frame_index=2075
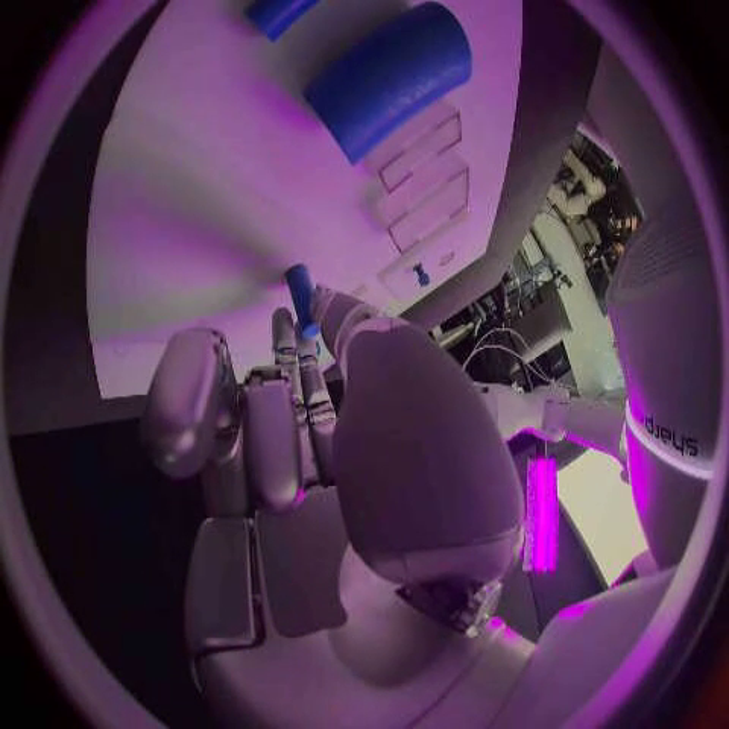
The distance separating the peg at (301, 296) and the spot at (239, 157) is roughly 74 millimetres.
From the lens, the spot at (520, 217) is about 236 millimetres away.
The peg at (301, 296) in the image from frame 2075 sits 123 millimetres from the camera.
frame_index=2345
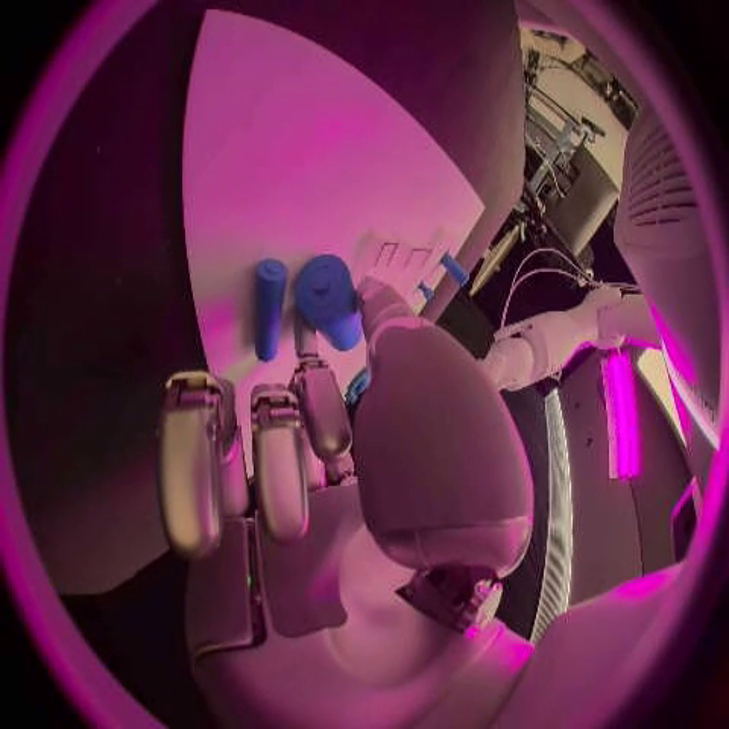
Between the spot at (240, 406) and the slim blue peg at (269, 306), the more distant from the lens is the spot at (240, 406).
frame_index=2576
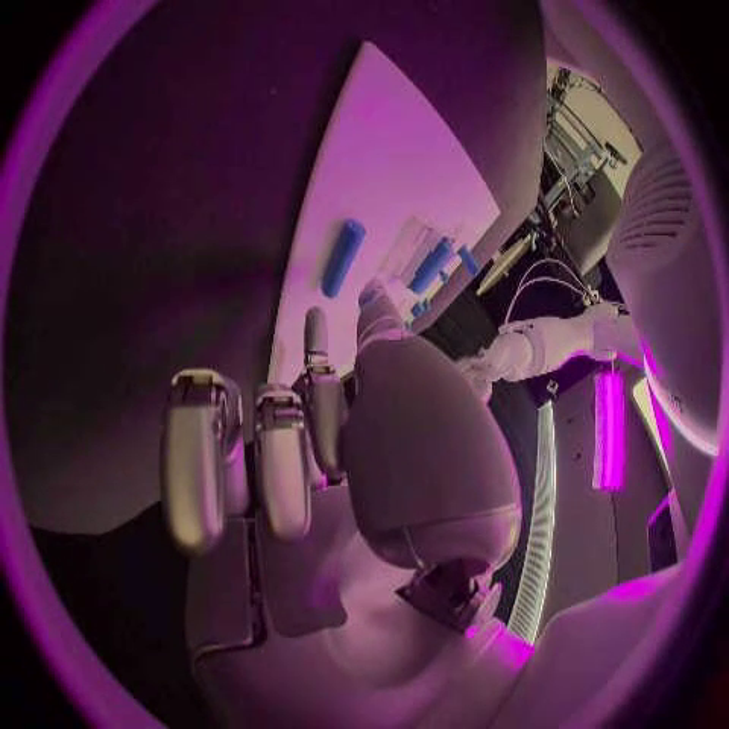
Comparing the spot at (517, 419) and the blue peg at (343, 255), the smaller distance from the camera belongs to the blue peg at (343, 255).
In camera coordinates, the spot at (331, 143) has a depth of 74 millimetres.
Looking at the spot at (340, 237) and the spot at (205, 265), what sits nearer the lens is the spot at (205, 265).
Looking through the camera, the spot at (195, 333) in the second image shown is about 82 millimetres away.
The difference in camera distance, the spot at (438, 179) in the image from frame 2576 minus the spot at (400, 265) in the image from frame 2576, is -55 millimetres.
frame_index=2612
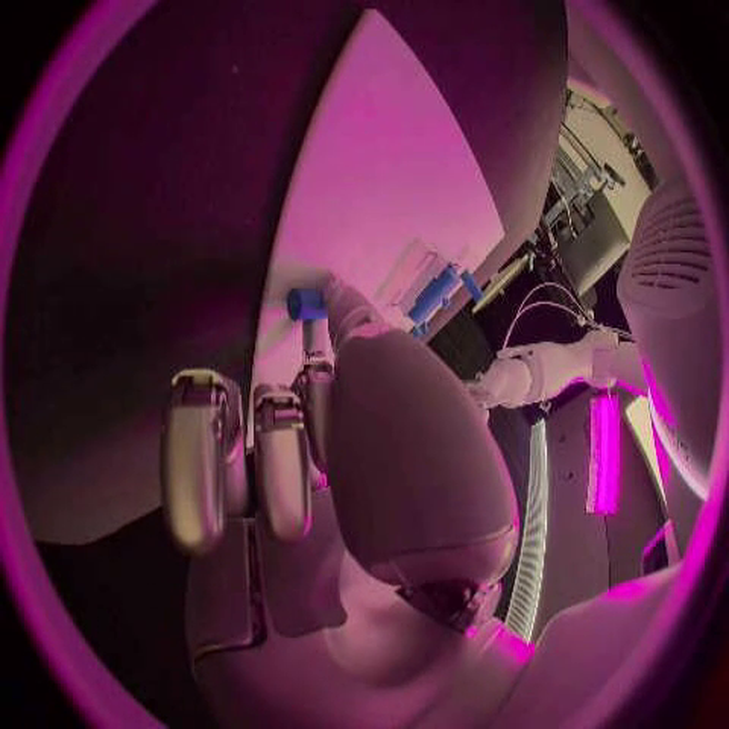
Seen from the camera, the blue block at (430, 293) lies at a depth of 188 millimetres.
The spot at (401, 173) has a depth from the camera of 86 millimetres.
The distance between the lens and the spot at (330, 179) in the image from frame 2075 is 96 millimetres.
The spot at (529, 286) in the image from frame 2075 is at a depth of 1215 millimetres.
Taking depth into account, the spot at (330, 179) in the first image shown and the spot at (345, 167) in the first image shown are 10 millimetres apart.
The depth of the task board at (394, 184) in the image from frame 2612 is 89 millimetres.
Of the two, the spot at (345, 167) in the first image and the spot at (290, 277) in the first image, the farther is the spot at (290, 277) in the first image.
